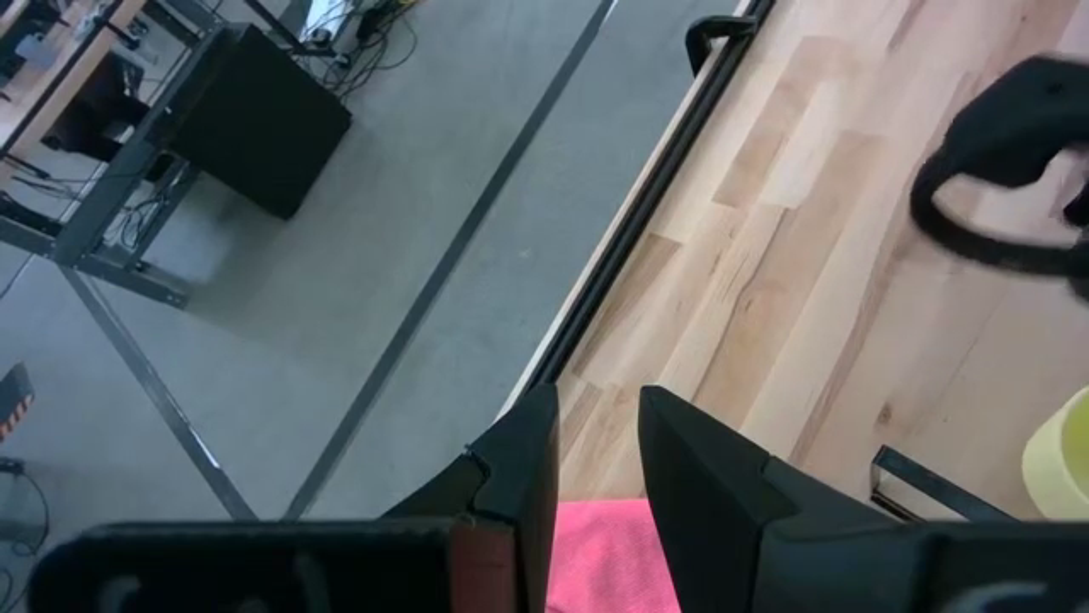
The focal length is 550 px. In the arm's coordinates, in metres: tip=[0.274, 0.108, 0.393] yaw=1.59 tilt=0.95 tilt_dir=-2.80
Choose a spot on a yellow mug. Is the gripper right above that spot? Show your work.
Yellow mug: at (1057, 450)
Where the gripper would land: (775, 576)
Error right in the picture ≈ 0.165 m
Error up in the picture ≈ 0.047 m
Picture right, in the arm's axes = (cos(yaw), sin(yaw)) = (cos(1.59), sin(1.59)) = (-0.019, 1.000)
Picture up, in the arm's axes = (-sin(yaw), cos(yaw)) = (-1.000, -0.019)
Move = error right × picture right + error up × picture up = 0.165 × (-0.019, 1.000) + 0.047 × (-1.000, -0.019) = (-0.050, 0.164) m
New position = tip + move = (0.274, 0.108) + (-0.050, 0.164) = (0.224, 0.272) m
Length of the move = √((-0.050)² + 0.164²) = 0.171 m
Lined up (within 0.02 m)? 0.171 ≥ 0.02, so no
